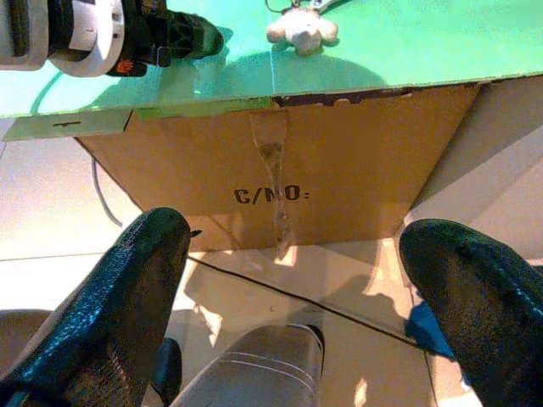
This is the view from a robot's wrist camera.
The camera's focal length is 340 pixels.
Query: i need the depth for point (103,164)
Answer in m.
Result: 0.493 m
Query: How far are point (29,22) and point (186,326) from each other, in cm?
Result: 70.3 cm
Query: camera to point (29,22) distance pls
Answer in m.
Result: 0.167 m
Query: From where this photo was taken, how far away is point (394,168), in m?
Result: 0.517 m
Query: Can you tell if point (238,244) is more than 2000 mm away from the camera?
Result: Nope
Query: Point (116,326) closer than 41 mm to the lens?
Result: Nope
